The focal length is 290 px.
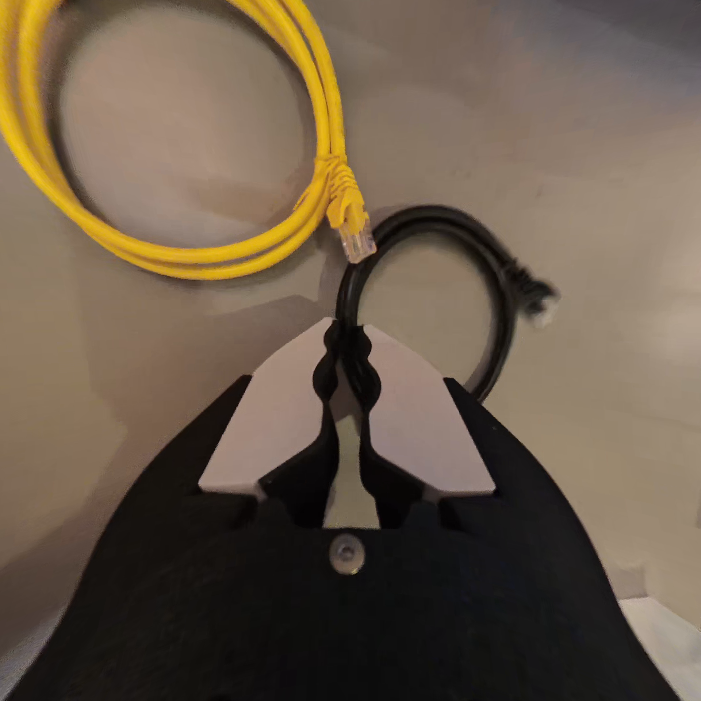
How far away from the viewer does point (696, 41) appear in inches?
7.03

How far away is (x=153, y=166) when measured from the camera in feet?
0.42

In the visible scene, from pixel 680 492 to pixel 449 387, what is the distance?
30.8 centimetres

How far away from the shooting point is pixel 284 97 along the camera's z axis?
0.443 feet

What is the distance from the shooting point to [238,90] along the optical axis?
5.14 inches

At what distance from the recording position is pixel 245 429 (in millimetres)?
76

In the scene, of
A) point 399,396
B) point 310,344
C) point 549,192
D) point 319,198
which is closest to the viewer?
point 399,396

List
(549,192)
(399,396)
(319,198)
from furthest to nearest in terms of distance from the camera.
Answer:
(549,192) > (319,198) > (399,396)

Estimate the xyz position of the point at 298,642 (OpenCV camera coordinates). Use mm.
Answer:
(-7, 40, 40)

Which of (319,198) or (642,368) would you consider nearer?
(319,198)

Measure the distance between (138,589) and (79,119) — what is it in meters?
0.17

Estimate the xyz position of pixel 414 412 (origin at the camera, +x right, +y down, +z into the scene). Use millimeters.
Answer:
(18, 17, 82)

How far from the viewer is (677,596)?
0.873 feet

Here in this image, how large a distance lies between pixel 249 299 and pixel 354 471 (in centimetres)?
11.4

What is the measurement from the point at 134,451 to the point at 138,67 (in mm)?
170

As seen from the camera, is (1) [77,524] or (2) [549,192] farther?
(2) [549,192]

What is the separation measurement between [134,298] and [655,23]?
0.32 metres

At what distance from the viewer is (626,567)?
0.802 ft

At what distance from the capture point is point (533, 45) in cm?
15.7

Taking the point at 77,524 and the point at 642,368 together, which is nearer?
the point at 77,524

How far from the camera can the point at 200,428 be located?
76mm

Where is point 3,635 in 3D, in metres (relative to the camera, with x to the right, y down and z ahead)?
(-0.170, 0.140, 0.144)

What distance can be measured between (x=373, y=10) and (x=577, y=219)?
15.7 cm
